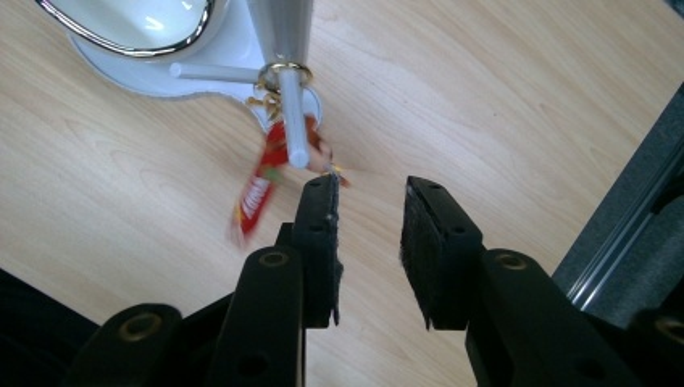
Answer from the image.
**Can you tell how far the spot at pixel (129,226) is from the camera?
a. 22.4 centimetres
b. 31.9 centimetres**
b

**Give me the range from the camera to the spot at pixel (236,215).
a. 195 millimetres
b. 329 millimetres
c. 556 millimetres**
b

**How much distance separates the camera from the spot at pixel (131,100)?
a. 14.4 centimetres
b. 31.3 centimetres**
b

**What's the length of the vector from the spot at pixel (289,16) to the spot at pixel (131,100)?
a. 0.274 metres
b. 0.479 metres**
a

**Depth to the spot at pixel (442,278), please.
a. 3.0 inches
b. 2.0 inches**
a

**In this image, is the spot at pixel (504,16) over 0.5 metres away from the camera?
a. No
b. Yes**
a

